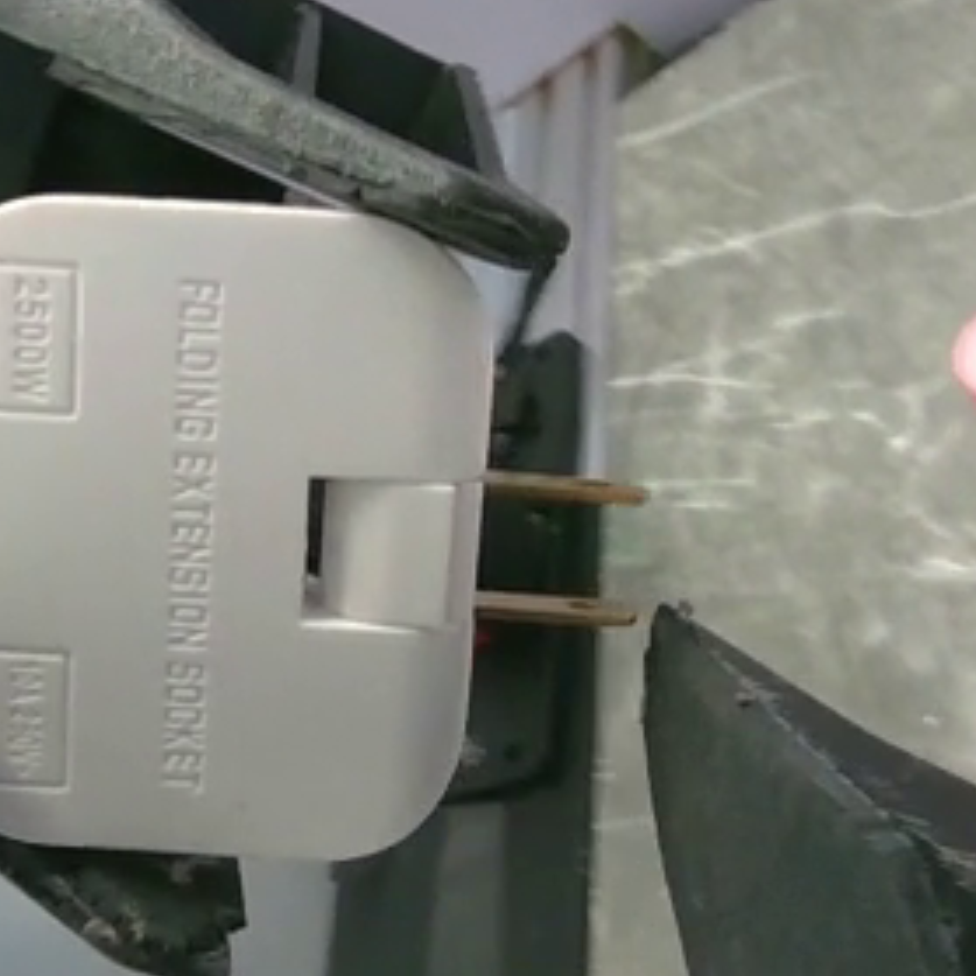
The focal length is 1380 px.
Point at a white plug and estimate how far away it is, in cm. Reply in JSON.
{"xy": [141, 376], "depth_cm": 12.8}
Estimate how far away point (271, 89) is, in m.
0.136
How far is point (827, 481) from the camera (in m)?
0.435
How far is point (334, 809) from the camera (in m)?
0.137
